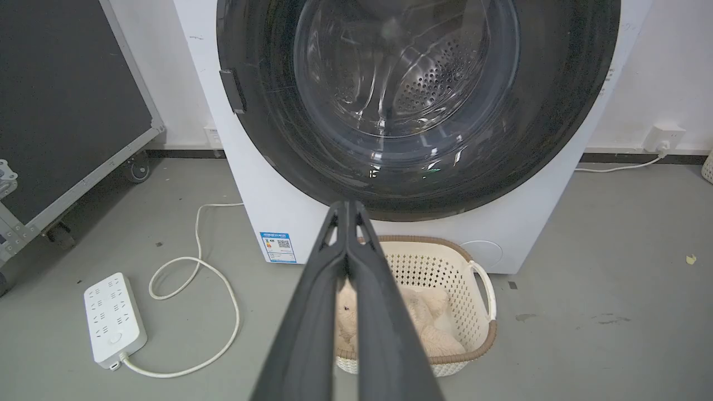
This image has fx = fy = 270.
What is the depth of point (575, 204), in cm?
85.1
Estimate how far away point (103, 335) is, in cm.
57.1
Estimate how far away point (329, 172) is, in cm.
46.1
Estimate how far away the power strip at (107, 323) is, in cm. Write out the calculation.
True size ≈ 11.3 cm
Opposite edges: (88, 330), (138, 313)
Apparent size = √((138 - 88)² + (330 - 313)²) = 53 px
Depth = focal length × true size / apparent size = 270 × 11.3 / 53 = 57.6 cm
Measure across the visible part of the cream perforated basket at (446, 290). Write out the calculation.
True size ≈ 23.8 cm
Opposite edges: (424, 237), (475, 359)
Apparent size = √((475 - 424)² + (359 - 237)²) = 132 px
